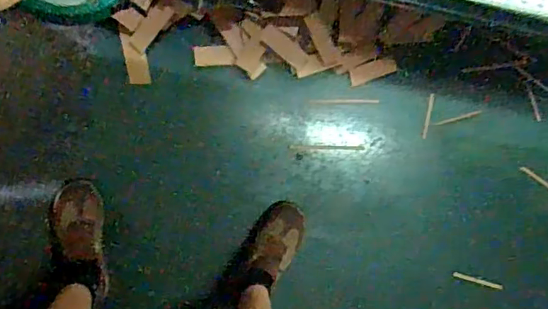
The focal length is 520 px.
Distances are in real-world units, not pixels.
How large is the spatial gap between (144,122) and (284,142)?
11.96 inches

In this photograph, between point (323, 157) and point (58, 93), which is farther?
point (323, 157)

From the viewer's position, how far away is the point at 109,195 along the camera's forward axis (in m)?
1.092

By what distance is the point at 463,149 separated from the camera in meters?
1.186

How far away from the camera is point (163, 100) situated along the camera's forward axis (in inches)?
43.78

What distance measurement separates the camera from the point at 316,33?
3.607 feet

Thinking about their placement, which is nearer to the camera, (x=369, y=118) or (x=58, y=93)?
(x=58, y=93)

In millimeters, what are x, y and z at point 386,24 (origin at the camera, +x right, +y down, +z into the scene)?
(241, -277, 1121)

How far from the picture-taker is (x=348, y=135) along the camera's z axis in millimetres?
1153

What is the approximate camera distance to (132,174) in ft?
3.636

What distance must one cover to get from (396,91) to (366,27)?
6.23 inches

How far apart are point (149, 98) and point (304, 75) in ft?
1.095

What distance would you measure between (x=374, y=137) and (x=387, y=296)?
13.54 inches

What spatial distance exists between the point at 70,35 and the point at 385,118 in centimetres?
68.4

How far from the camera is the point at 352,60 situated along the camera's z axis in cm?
113.5

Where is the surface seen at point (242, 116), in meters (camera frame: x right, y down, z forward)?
(-0.069, -0.082, 1.132)

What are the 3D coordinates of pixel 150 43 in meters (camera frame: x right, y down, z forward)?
(-0.256, -0.229, 1.074)

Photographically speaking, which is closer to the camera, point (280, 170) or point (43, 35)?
point (43, 35)

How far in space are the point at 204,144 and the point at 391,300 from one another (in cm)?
50.7

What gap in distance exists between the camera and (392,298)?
106.6 centimetres

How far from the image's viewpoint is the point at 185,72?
110.9 centimetres
